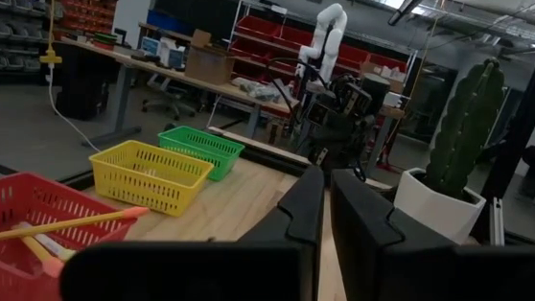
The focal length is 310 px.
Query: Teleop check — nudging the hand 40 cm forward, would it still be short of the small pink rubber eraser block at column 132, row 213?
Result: no
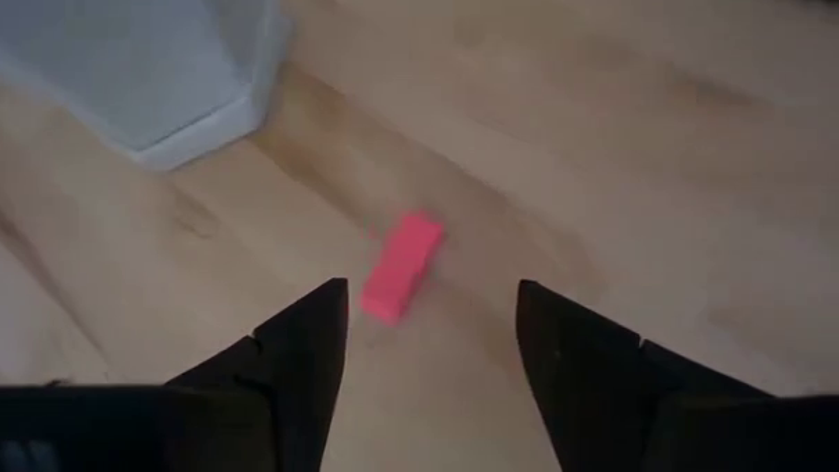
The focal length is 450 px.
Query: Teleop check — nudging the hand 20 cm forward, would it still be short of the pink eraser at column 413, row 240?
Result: no
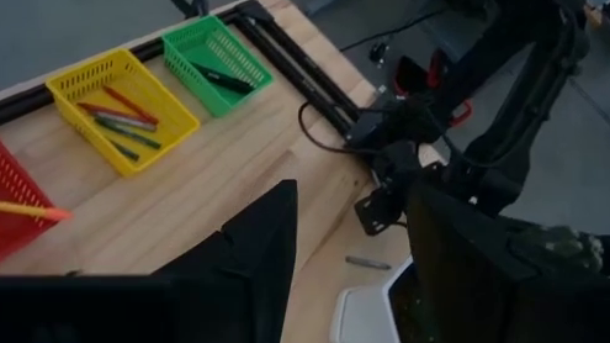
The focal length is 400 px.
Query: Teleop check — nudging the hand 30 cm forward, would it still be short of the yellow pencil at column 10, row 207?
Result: no
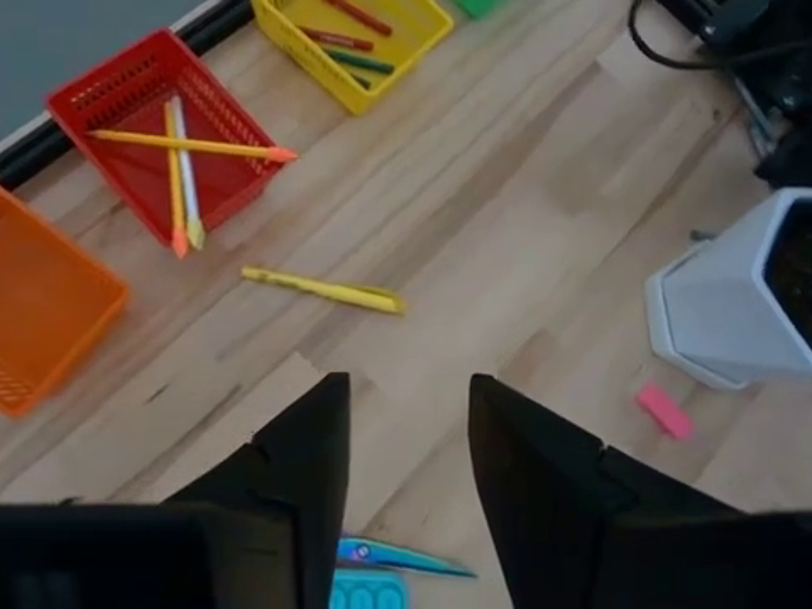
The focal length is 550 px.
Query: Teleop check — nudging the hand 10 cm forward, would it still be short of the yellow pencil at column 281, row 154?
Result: yes
